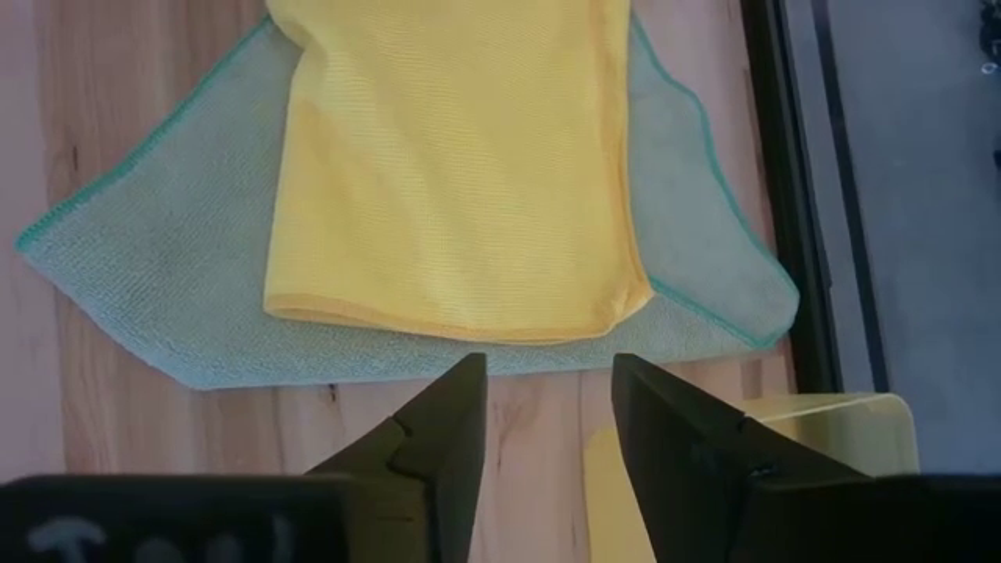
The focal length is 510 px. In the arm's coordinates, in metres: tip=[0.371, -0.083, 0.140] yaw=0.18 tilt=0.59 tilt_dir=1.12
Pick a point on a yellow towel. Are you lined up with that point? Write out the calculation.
Yellow towel: pixel (454, 232)
Spot straight below the gripper: (419, 352)
Error right in the picture ≈ 0.012 m
Error up in the picture ≈ 0.055 m
Picture right, in the arm's axes = (cos(yaw), sin(yaw)) = (cos(0.18), sin(0.18)) = (0.984, 0.179)
Picture up, in the arm's axes = (-sin(yaw), cos(yaw)) = (-0.179, 0.984)
Move = error right · picture right + error up · picture up = 0.012 · (0.984, 0.179) + 0.055 · (-0.179, 0.984) = (0.002, 0.056) m
Goal = tip + move = (0.371, -0.083) + (0.002, 0.056) = (0.373, -0.027) m
Distance to move = √(0.002² + 0.056²) = 0.056 m
Lined up (within 0.02 m)? 0.056 ≥ 0.02, so no
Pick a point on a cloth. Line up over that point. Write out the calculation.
Cloth: pixel (147, 247)
Spot straight below the gripper: (419, 352)
Error right in the picture ≈ -0.111 m
Error up in the picture ≈ 0.043 m
Picture right, in the arm's axes = (cos(yaw), sin(yaw)) = (cos(0.18), sin(0.18)) = (0.984, 0.179)
Picture up, in the arm's axes = (-sin(yaw), cos(yaw)) = (-0.179, 0.984)
Move = error right · picture right + error up · picture up = -0.111 · (0.984, 0.179) + 0.043 · (-0.179, 0.984) = (-0.117, 0.022) m
Goal = tip + move = (0.371, -0.083) + (-0.117, 0.022) = (0.254, -0.061) m
Distance to move = √((-0.117)² + 0.022²) = 0.119 m
Lined up before moving (within 0.02 m)? 0.119 ≥ 0.02, so no
